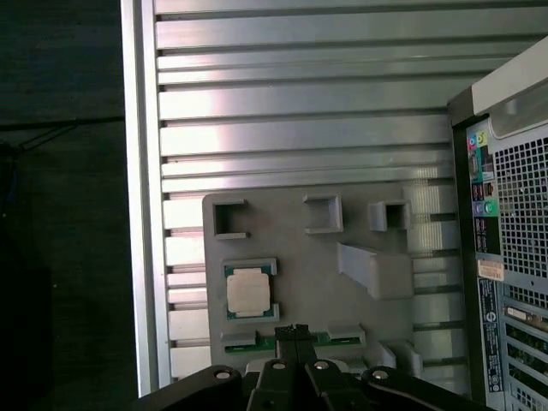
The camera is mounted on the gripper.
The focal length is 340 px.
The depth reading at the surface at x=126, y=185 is 121.7 centimetres.
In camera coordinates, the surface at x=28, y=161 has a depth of 121.0 centimetres.
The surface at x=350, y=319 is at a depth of 36.3 centimetres.
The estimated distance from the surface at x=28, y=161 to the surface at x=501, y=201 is 142.2 centimetres.
